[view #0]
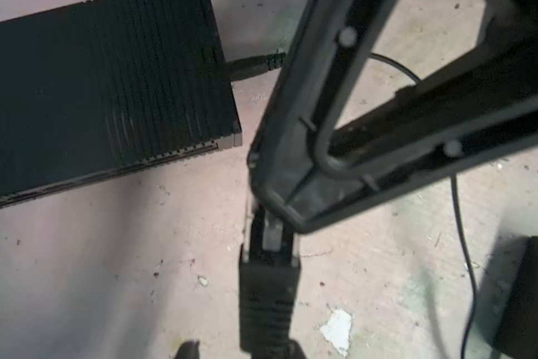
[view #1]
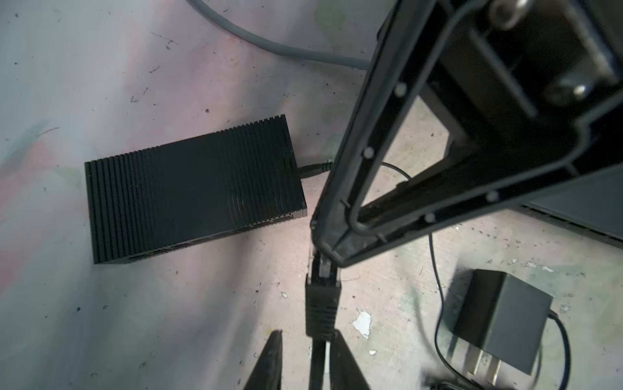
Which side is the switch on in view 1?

Left.

